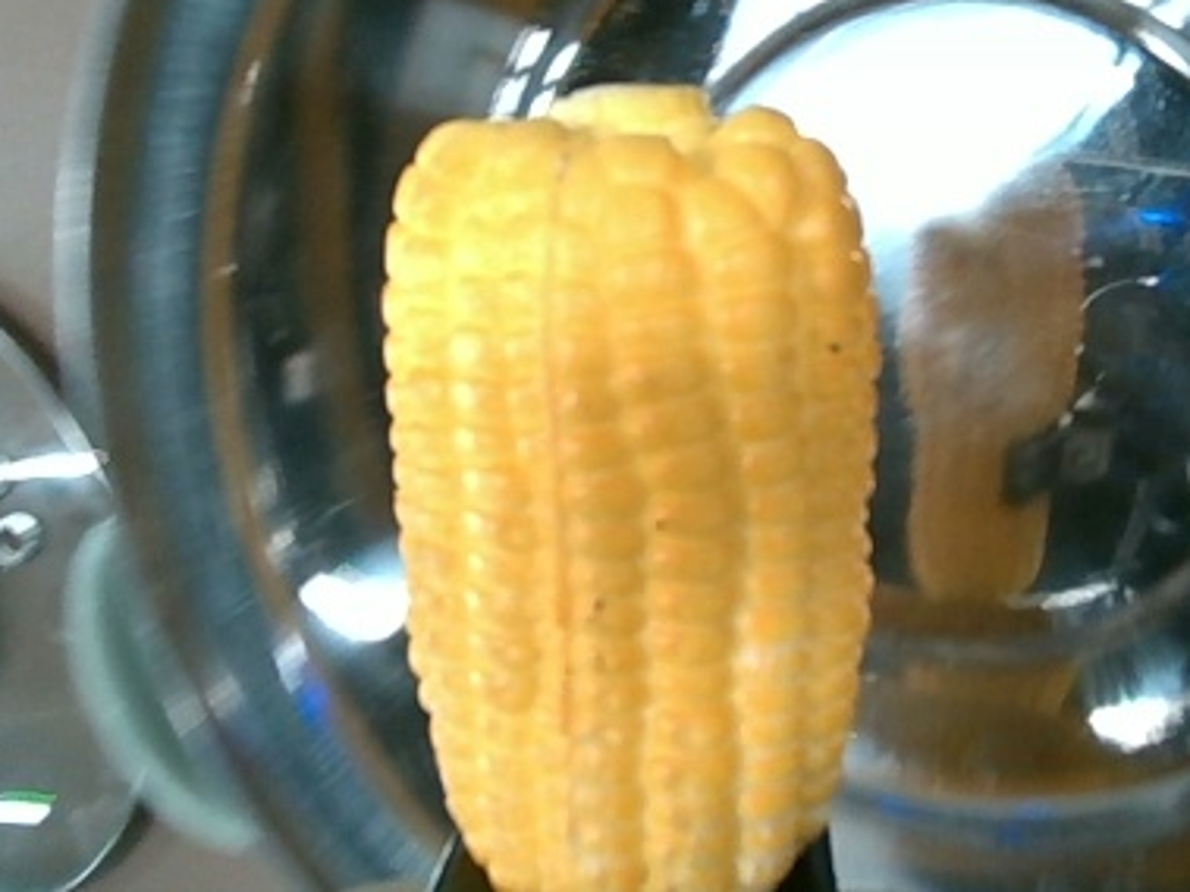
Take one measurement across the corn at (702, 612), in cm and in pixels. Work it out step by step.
Physical size ≈ 4.5 cm
Opposite edges: (414, 625), (869, 605)
Size in pixels = √((869 − 414)² + (625 − 605)²) = 455 px
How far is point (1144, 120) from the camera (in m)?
0.238
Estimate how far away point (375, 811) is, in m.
0.234
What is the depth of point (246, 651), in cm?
23.2
